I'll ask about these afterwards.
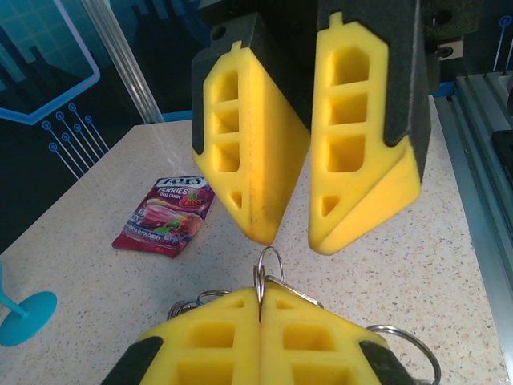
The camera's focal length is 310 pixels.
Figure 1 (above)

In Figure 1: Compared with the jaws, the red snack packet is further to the left in the image.
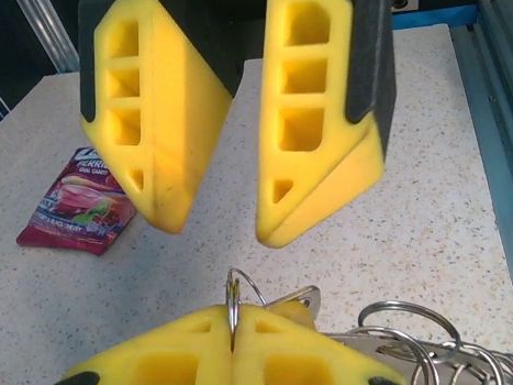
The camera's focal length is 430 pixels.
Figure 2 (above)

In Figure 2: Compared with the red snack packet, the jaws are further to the right in the image.
